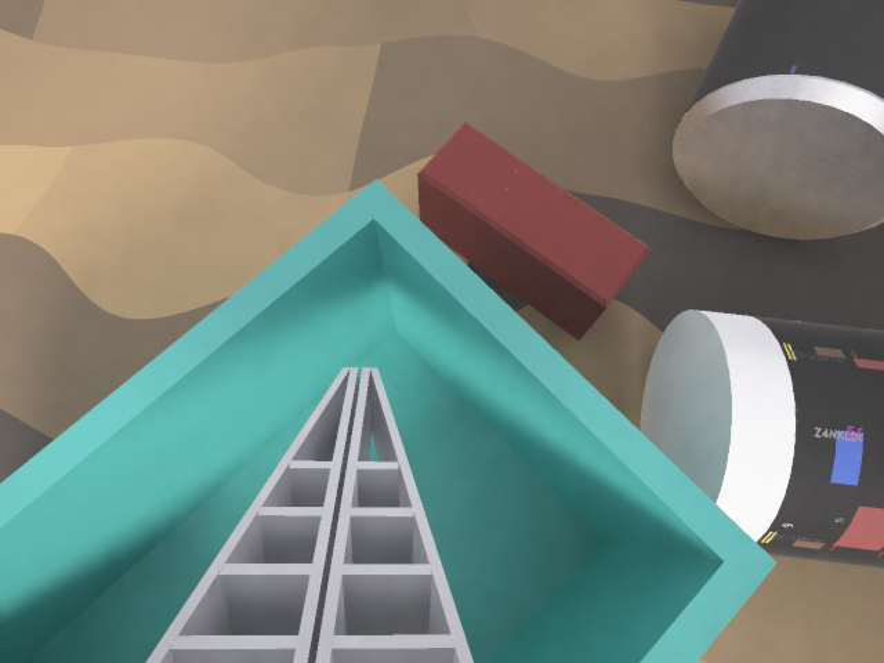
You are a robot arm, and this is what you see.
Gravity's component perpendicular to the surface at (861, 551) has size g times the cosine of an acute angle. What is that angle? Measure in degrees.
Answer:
Around 66°
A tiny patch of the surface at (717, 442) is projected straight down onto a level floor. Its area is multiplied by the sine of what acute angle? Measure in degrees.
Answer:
Around 0°
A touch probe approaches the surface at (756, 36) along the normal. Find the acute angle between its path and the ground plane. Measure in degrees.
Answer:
Around 37°
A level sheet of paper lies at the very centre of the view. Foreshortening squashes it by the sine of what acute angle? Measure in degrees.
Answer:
Around 73°
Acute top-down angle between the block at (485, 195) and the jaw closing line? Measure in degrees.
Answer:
Around 38°
